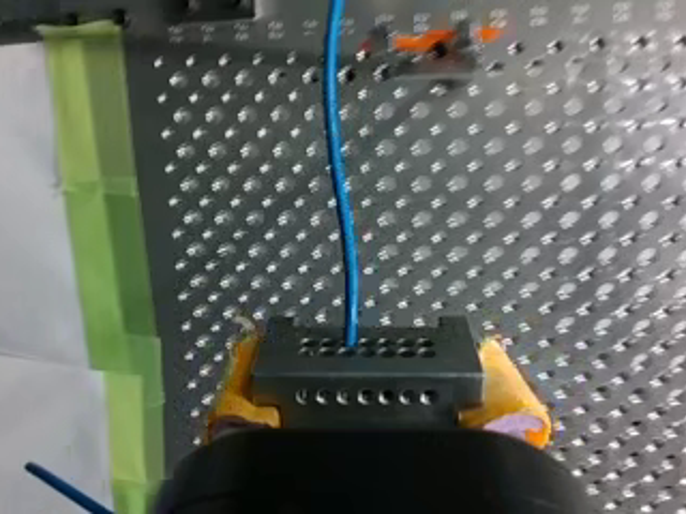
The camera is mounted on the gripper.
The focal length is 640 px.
the dark connector at pixel (367, 365) camera depth: 11.4 cm
camera depth of the spot at pixel (163, 249): 40.5 cm
the spot at pixel (110, 215) observed depth: 40.8 cm
the spot at pixel (554, 339) distance to camera: 36.4 cm
distance camera to the spot at pixel (288, 247): 38.8 cm
